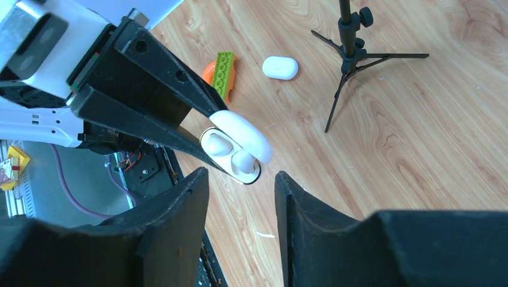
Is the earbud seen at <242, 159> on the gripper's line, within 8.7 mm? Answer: no
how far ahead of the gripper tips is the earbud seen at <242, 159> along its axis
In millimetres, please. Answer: 23 mm
